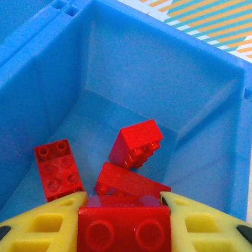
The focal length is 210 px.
Question: So how far away from us is pixel (108, 19) in this picture? In metres, please. Tell me briefly.
Answer: Approximately 0.167 m.

Question: If I'm looking through this camera, how far away is pixel (251, 168)? In metres, please. Tell me briefly.
Answer: 0.258 m.

Question: depth check: the red brick at (123, 228) beyond pixel (110, 187)? True or false?
Answer: false

Question: What depth would a depth sensor at the camera report for pixel (55, 147)? In metres, please. Tell me briefly.
Answer: Depth: 0.188 m.

Question: how far past pixel (23, 82) is pixel (32, 140), depth-wise
In metres, please. Tell me briefly.
Answer: Just about 0.047 m.

Question: What is the depth value of pixel (25, 29)? In metres, please. Tell me briefly.
Answer: Estimated at 0.130 m.

Question: Distance from pixel (32, 140) to the red brick at (123, 228)? In metres, please. Tell me briefly.
Answer: That's roughly 0.132 m.

